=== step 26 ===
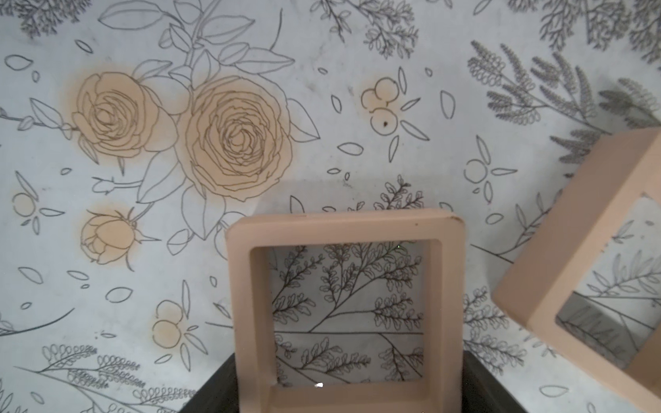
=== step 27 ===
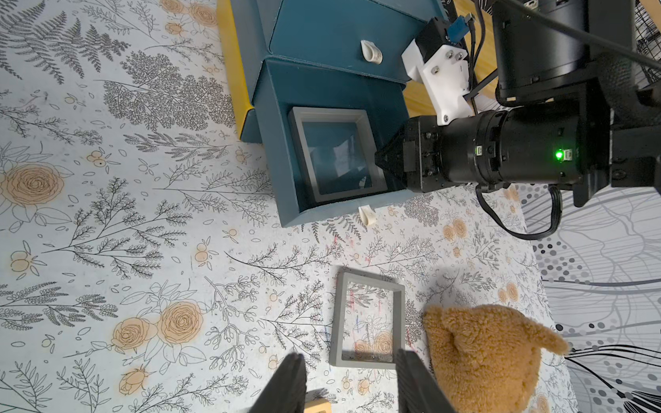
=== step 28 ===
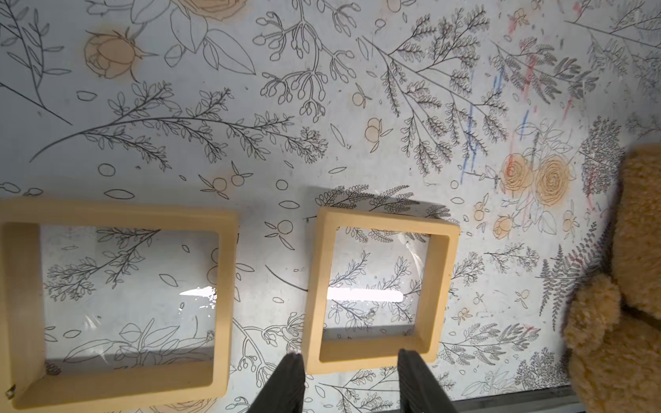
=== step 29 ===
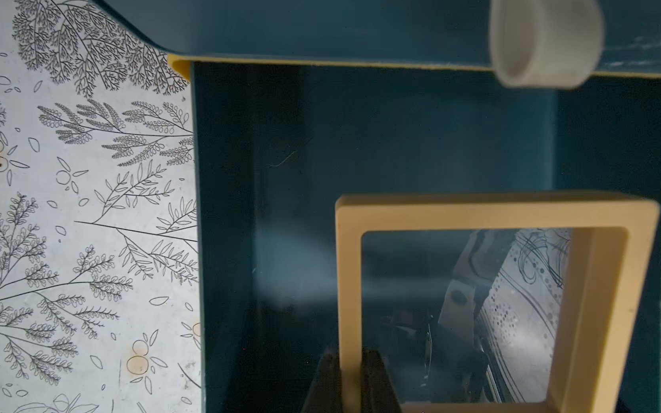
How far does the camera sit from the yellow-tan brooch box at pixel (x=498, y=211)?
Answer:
7 centimeters
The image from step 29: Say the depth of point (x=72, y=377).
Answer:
17 centimeters
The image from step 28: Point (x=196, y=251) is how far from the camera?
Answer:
15 centimeters
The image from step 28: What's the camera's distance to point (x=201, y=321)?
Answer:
15 centimeters
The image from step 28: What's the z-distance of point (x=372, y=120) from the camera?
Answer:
16 centimeters
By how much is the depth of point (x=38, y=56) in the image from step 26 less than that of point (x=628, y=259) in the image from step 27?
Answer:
45 centimeters
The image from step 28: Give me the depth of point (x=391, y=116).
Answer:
17 centimeters
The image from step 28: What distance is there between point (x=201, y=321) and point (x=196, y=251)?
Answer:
4 centimeters
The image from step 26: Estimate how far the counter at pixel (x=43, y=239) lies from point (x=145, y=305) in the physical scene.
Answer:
4 centimeters
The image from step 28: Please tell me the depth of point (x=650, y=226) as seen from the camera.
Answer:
20 centimeters
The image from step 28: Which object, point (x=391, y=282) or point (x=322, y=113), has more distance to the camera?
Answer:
point (x=391, y=282)
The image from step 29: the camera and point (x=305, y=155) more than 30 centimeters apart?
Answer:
nope
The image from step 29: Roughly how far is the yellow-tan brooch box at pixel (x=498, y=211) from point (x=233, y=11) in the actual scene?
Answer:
8 centimeters
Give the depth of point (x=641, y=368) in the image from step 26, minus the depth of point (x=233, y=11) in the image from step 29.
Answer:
3 centimeters
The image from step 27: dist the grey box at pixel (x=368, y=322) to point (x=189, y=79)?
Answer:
40 centimeters
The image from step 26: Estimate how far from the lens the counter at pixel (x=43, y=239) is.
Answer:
10 centimeters
